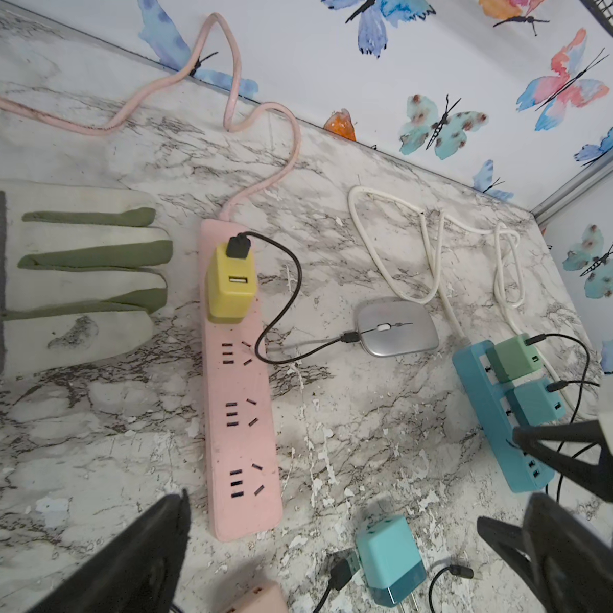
In a camera coordinate system whose z axis points into the scene, would the silver wireless mouse sit at a higher z than the pink power strip @ x=241, y=439? Yes
Suppose the yellow charger is to be moved into the teal power strip @ x=527, y=473's column of the photo. Is the needed shift toward the left? No
In standard image pixel coordinates, would the check x(the silver wireless mouse) > x(the teal power strip @ x=527, y=473) pass? No
In a top-to-bottom list of what's in the photo, would the pink power strip @ x=241, y=439 be placed after the yellow charger? Yes
Picture this frame reflected across its horizontal center line. On which side of the silver wireless mouse, right or left, does the yellow charger land? Left
With a dark bar growing down from the image's top, would the teal power strip @ x=527, y=473 stay uncovered longer than the yellow charger? Yes
